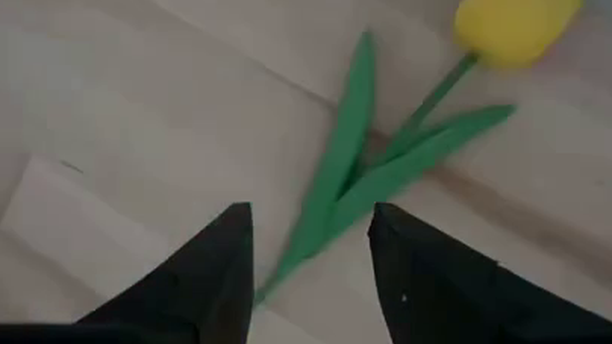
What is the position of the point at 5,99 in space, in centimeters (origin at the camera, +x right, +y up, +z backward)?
(-14.9, 3.6, -23.0)

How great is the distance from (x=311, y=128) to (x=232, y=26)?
0.185 feet

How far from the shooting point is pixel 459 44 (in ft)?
0.659

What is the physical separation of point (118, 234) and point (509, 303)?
8.02 inches

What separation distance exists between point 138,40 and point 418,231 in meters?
0.174

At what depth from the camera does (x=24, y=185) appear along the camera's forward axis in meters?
0.236

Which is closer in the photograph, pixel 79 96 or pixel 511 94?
pixel 511 94

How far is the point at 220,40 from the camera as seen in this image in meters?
0.213

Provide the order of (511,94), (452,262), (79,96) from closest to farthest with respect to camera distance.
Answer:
(452,262) < (511,94) < (79,96)

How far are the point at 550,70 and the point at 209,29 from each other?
0.141 m

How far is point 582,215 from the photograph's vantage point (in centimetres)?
20.5

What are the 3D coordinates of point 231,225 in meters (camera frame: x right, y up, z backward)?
(-0.014, -0.010, -0.090)

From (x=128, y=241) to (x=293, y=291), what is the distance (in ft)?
0.269

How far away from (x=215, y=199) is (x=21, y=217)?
103 mm

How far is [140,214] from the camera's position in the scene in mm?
230

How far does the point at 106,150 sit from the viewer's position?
227mm

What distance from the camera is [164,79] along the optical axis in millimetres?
218

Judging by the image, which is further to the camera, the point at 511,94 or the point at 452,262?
the point at 511,94

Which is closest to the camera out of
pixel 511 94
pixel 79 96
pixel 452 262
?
pixel 452 262

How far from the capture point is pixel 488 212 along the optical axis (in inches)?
8.23

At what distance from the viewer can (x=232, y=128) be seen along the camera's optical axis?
0.218 metres

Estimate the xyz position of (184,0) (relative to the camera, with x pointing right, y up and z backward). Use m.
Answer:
(-0.055, 0.076, -0.212)
